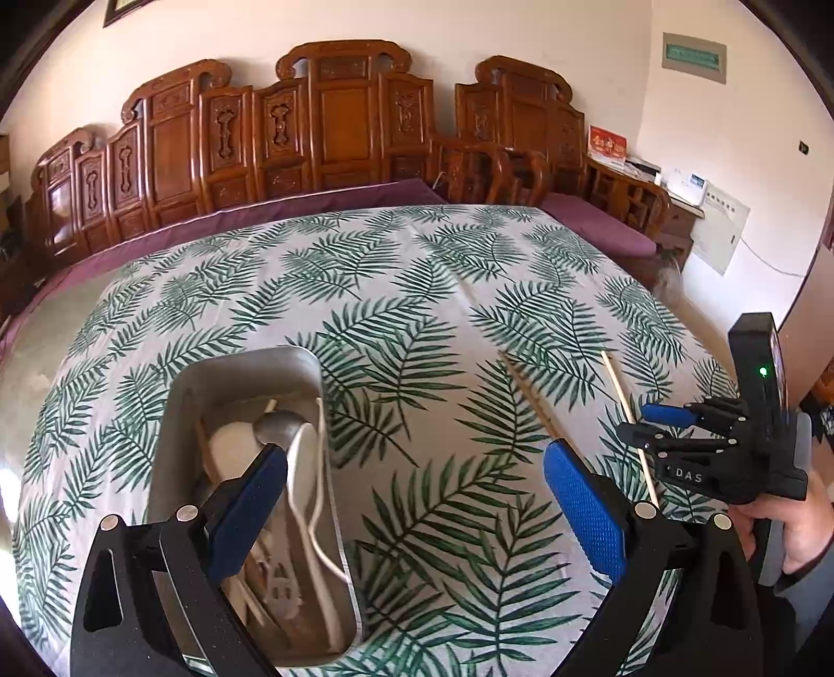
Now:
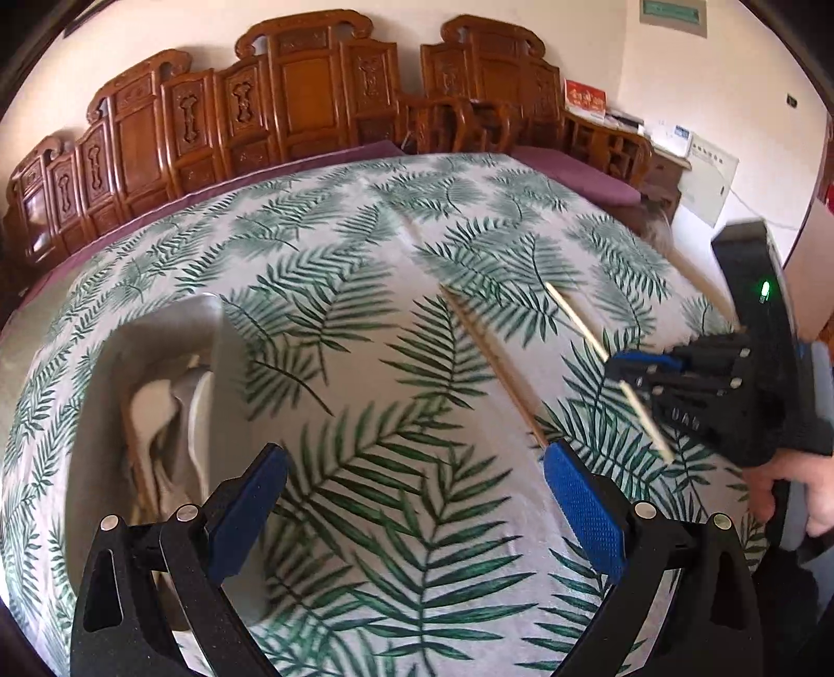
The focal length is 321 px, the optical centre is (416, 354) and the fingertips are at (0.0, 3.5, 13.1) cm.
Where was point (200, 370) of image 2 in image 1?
[285, 417]
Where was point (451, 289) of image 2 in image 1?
[508, 355]
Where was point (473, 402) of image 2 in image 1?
[532, 457]
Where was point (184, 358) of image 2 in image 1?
[259, 401]
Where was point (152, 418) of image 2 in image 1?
[234, 459]
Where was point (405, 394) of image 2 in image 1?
[479, 450]
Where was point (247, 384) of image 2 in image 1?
[333, 432]
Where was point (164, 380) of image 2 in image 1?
[245, 424]
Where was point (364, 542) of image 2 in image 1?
[452, 573]
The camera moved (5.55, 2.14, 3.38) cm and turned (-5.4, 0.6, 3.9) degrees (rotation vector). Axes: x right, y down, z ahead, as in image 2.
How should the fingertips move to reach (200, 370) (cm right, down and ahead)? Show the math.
Match in image 1: (285, 417)
Lens distortion: too large to triangulate
Estimated depth: about 20.1 cm
Right of the camera: about -16.2 cm
Down from the camera: about 1.2 cm
Offset = (right, down, depth) - fingertips = (-16.2, 1.2, 20.1) - (0.0, 3.5, 13.1) = (-16.2, -2.3, 7.0) cm
Would the fingertips close on that exact spot? no
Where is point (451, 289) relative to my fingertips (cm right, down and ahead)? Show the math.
Match in image 1: (508, 355)
Lens distortion: small
Corrected for the turn = (508, 355) rotated by (5.4, -0.6, -3.9) degrees = (504, 319)
Shift in x = 504 - 451 = 53 px
Pixels from centre = 504 - 416 = 88 px
Depth = (focal length * move right - pixels from centre * move ahead) / shift = (321 * 5.55 - 88 * 3.38) / 53 = (1781.55 - 297.44) / 53 = 1484.11 / 53 = 28.0 cm
Right of the camera = (x - centre x) * depth / focal length = (451 - 416) * 28.0 / 321 = 3.1 cm
Down from the camera = (y - centre y) * depth / focal length = (289 - 354) * 28.0 / 321 = -5.7 cm
Offset = (right, down, depth) - fingertips = (3.1, -5.7, 28.0) - (0.0, 3.5, 13.1) = (3.1, -9.2, 14.9) cm
Would the fingertips close on that exact spot? no
